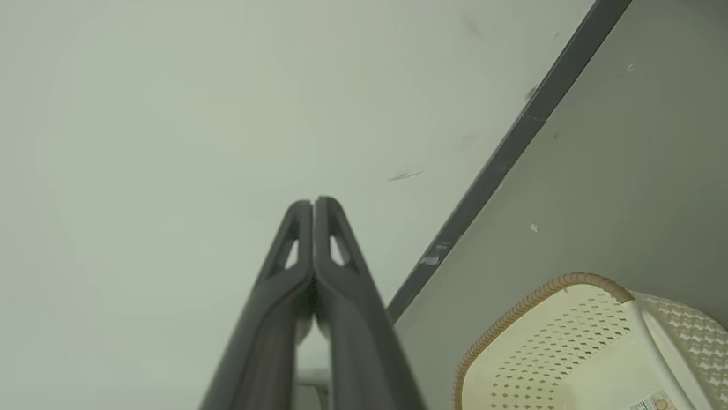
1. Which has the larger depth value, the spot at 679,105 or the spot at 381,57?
The spot at 381,57.
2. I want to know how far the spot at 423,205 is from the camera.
Roughly 802 millimeters.
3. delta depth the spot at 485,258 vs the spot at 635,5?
Roughly 194 millimeters.
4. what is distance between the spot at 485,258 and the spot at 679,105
Roughly 333 millimeters.
